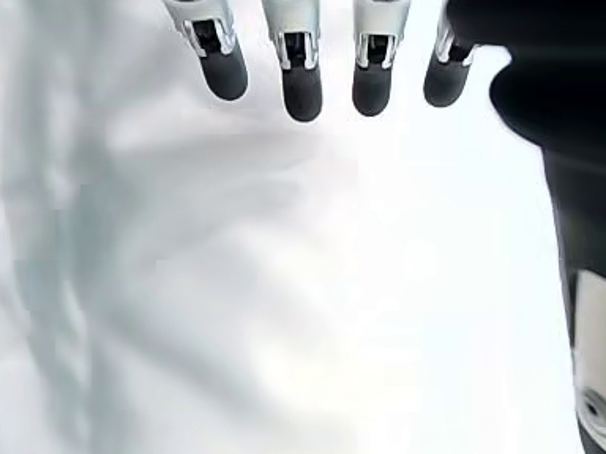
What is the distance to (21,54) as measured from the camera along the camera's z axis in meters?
0.217

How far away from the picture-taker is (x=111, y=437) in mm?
191

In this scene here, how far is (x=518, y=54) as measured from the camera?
0.190ft

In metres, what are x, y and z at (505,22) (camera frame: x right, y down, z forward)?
(0.024, -0.024, 0.055)

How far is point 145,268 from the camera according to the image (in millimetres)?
199

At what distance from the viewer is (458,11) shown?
0.201ft

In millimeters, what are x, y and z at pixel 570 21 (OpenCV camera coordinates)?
(29, -22, 49)

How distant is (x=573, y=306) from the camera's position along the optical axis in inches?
2.84

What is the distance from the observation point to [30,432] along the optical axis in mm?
190

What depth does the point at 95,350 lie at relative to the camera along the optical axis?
0.644ft

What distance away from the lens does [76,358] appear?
0.196m
